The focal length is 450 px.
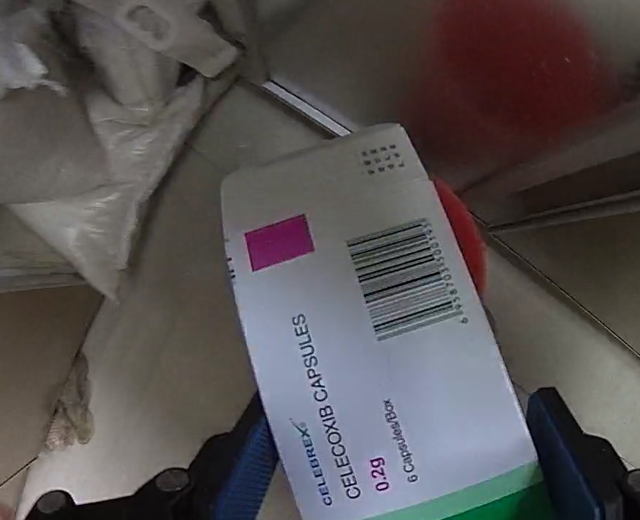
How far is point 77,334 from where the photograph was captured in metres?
0.586

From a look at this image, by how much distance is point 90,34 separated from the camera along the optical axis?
1.275ft

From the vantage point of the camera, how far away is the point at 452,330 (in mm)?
90

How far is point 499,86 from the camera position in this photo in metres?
0.268

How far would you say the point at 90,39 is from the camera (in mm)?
396

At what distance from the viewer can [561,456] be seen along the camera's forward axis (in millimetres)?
72

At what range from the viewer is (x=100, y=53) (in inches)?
16.29

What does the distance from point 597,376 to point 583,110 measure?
604mm

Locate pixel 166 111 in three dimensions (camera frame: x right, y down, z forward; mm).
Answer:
(-197, -183, 512)

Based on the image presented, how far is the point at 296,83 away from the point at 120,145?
234 millimetres

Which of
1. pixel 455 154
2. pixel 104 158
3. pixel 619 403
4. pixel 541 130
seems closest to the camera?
pixel 541 130

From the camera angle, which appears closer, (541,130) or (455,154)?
(541,130)

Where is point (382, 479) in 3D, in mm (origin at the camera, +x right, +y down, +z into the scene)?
(11, 44, 81)

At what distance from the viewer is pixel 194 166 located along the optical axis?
65.8 centimetres

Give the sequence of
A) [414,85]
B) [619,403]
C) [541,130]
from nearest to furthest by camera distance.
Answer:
[541,130] → [414,85] → [619,403]

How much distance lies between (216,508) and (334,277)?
0.179 feet

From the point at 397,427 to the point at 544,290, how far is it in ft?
2.128

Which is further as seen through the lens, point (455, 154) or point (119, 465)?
point (119, 465)

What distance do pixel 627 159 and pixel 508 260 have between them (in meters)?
0.422

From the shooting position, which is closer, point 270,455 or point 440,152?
point 270,455

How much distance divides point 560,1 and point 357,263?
17.3 cm

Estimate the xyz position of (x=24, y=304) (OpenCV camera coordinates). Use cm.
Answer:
(-32.7, 4.4, 40.4)

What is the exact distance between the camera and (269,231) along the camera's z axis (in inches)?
4.14
